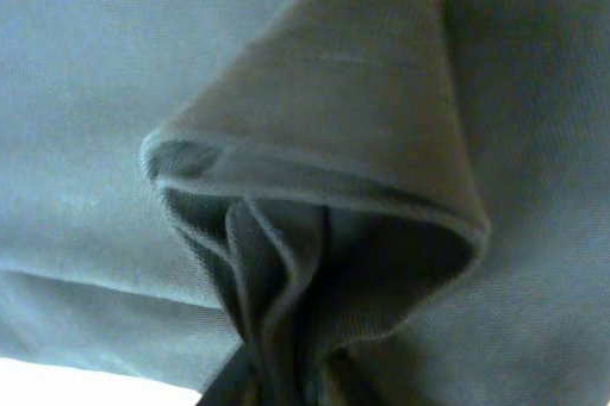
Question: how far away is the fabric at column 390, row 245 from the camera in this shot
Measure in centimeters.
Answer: 10.0 centimeters

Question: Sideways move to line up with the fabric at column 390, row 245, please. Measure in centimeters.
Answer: right by 2.6 centimeters

